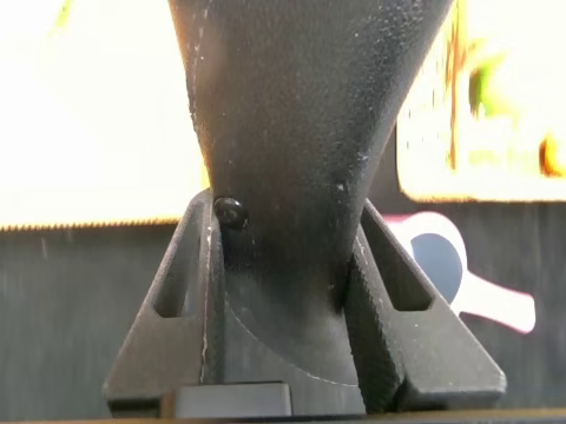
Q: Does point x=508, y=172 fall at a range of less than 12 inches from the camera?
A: no
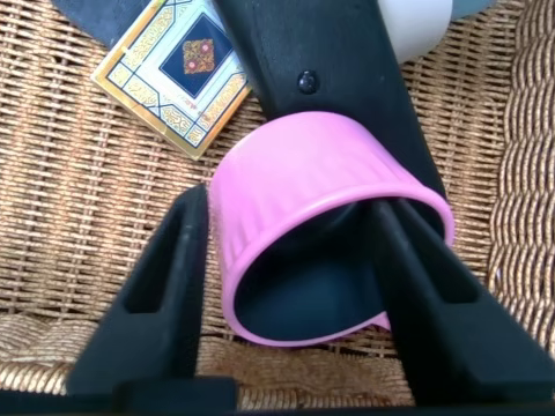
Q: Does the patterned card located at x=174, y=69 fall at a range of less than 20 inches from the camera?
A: yes
